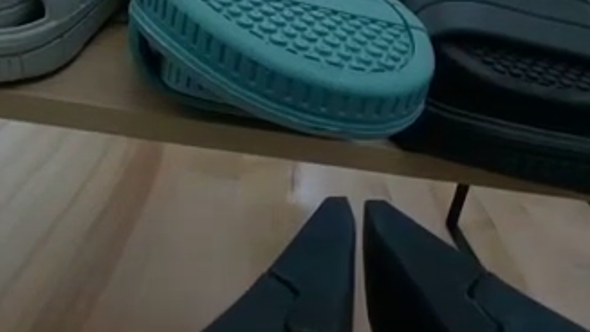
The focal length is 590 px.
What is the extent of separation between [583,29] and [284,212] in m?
0.280

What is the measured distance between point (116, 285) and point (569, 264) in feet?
1.222

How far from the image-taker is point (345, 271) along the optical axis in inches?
2.99

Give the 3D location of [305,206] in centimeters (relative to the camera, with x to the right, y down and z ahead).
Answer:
(0.9, 3.4, 49.9)

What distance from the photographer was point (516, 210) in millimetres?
576

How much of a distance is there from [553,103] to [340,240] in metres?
0.169

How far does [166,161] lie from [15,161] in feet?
0.395

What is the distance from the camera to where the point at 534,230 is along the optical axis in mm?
549

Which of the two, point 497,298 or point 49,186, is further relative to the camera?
point 49,186

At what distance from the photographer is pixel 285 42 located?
6.76 inches

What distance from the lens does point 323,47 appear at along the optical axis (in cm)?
17.5

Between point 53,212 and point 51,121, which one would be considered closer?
point 51,121

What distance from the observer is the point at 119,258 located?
391 mm

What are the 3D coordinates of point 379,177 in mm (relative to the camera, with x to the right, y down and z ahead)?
(85, 11, 583)

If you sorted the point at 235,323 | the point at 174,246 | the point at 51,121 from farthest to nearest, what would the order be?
the point at 174,246
the point at 51,121
the point at 235,323

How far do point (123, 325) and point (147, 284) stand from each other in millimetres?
39

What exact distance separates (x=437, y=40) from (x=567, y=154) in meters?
0.074

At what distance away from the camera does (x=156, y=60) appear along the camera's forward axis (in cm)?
20.9

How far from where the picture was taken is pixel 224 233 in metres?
0.440

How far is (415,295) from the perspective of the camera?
0.072 m

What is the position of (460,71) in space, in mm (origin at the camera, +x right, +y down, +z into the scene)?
(67, -38, 232)

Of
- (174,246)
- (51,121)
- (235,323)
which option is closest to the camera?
(235,323)

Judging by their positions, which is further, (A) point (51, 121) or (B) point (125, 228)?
(B) point (125, 228)
